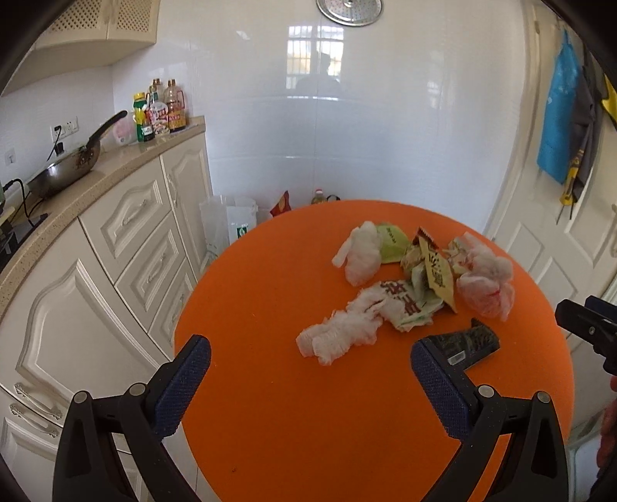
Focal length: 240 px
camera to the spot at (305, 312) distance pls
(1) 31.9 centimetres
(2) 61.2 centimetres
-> 1
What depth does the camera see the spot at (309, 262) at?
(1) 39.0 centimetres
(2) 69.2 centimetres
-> 1
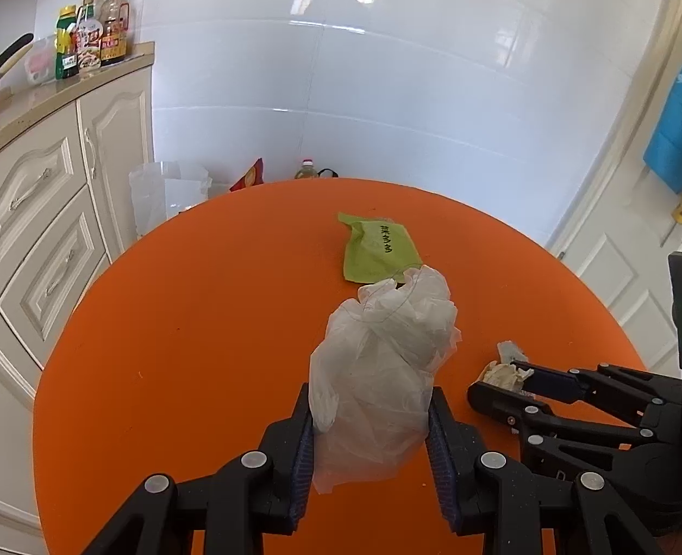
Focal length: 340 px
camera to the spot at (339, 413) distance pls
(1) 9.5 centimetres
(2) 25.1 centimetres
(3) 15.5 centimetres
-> 1
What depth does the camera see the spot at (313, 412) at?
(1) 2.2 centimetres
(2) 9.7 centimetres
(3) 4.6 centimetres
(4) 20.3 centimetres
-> 2
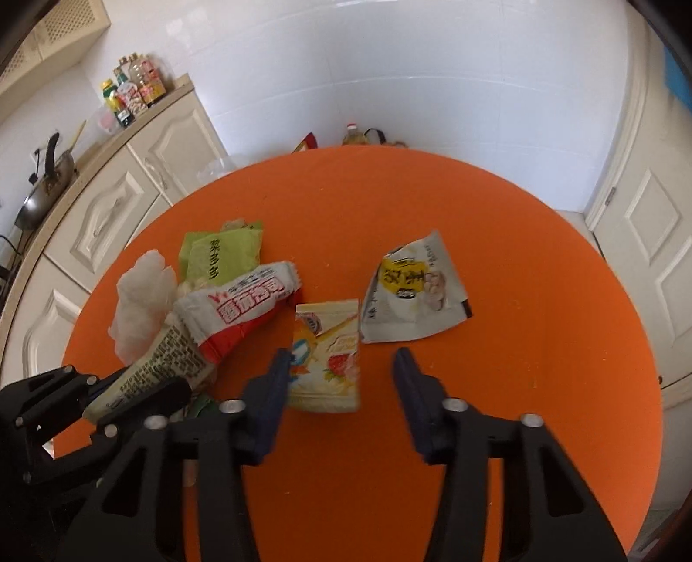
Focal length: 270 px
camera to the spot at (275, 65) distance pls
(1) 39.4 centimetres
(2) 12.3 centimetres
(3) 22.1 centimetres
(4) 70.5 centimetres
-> 4
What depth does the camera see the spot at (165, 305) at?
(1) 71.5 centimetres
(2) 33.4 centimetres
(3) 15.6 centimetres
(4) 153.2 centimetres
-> 3
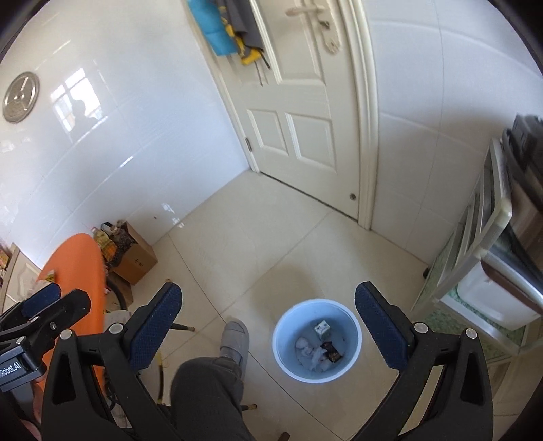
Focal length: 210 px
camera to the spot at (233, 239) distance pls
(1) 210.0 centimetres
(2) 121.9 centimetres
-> 2
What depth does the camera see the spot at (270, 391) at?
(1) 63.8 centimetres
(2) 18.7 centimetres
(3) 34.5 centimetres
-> 1
